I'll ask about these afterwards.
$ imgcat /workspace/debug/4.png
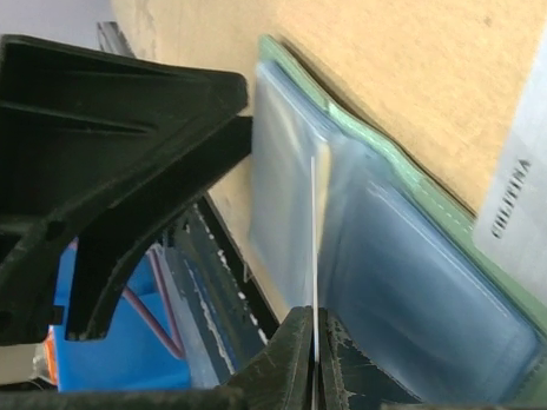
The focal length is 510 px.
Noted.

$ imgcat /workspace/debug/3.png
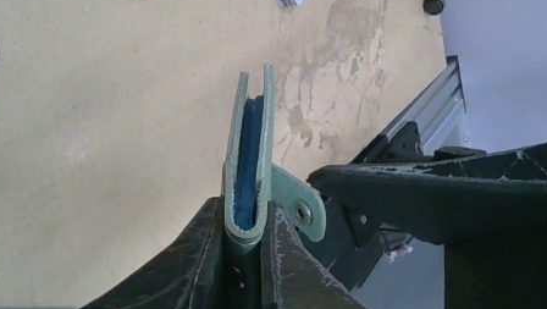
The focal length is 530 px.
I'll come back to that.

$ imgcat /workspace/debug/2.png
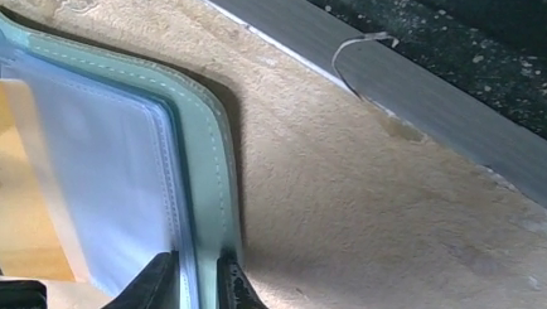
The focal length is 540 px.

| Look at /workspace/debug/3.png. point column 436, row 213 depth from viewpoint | 19.9 cm |
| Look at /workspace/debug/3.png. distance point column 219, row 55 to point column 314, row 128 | 15.2 cm |
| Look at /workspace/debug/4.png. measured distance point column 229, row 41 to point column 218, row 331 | 19.4 cm |
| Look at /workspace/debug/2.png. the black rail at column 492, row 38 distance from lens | 7.7 cm |
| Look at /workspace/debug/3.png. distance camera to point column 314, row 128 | 53.8 cm |
